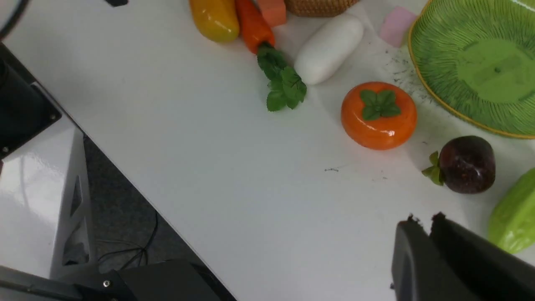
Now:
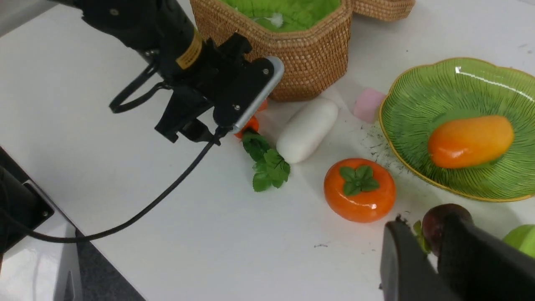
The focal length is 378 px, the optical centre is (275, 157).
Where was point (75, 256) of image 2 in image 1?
[84, 164]
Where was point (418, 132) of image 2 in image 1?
[447, 60]
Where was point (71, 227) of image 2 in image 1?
[79, 132]
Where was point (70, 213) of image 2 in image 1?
[77, 118]
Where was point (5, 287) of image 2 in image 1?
[13, 187]
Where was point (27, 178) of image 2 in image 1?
[34, 80]
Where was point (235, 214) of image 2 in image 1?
[246, 132]
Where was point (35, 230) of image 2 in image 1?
[43, 131]
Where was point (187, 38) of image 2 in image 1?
moved
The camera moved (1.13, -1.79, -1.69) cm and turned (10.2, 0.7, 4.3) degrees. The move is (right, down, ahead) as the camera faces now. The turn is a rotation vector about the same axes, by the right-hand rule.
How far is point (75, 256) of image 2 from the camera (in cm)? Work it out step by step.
Same point in image 1: (84, 164)
Lens distortion: small
With the camera's turn undone = (84, 164) rotated by (-10.2, -0.7, -4.3) degrees = (77, 248)
Parallax in y = 248 − 256 = -8 px, too small to triangulate
Estimated depth ≈ 55.3 cm
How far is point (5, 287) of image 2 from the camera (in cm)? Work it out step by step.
Same point in image 1: (13, 187)
Lens distortion: small
With the camera's turn undone = (13, 187) rotated by (-10.2, -0.7, -4.3) degrees = (2, 278)
Parallax in y = 278 − 287 = -9 px, too small to triangulate
Estimated depth ≈ 50.7 cm
